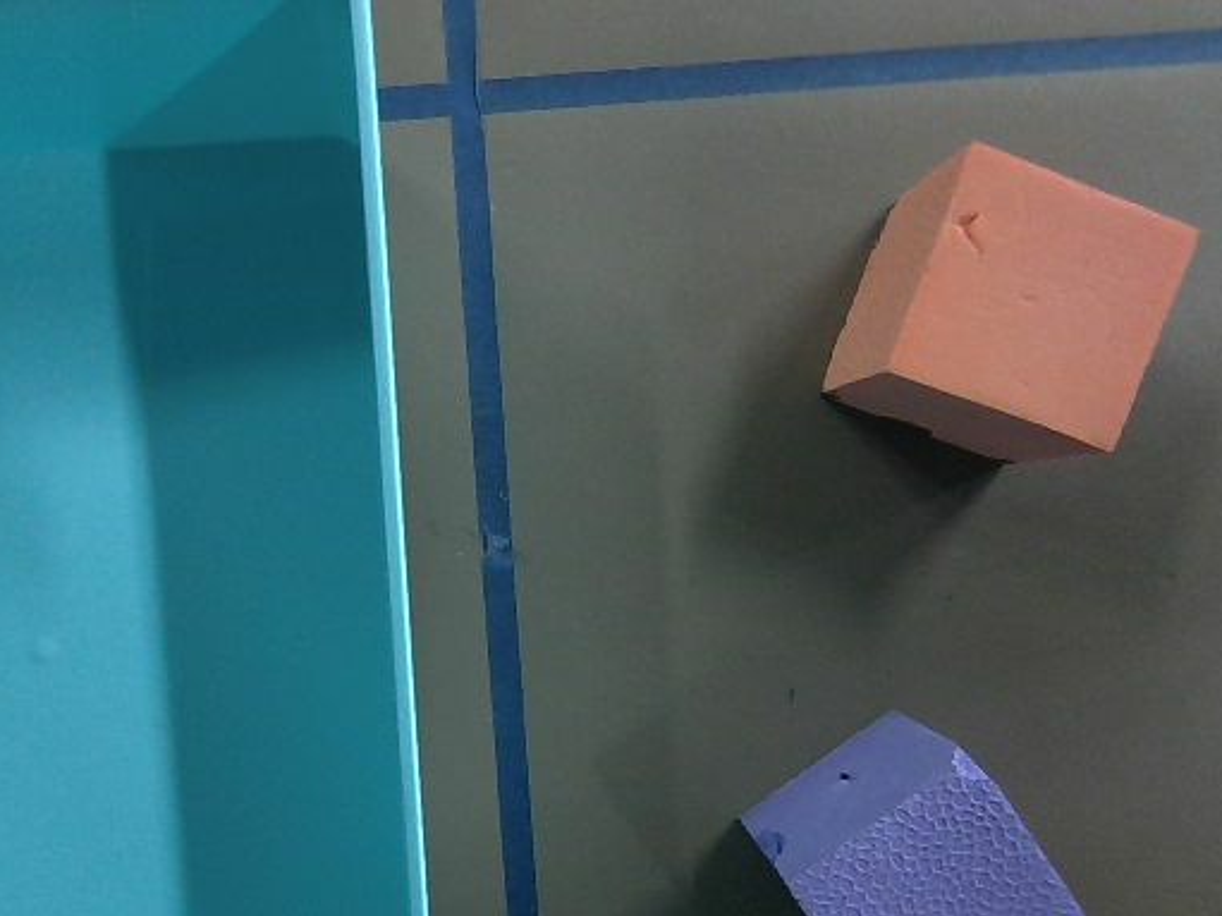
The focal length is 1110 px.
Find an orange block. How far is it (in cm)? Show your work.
Pixel: (1017, 285)
Endpoints: (871, 256), (1146, 366)
Size in the image = sqrt((1146 - 871)**2 + (366 - 256)**2) = 296 px
True size ~ 8.0 cm
Depth = focal length * true size / size in the image = 1110 * 8.0 / 296 = 30.0 cm
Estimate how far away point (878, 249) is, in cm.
32.7
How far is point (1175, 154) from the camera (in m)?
0.332
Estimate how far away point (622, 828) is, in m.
0.352
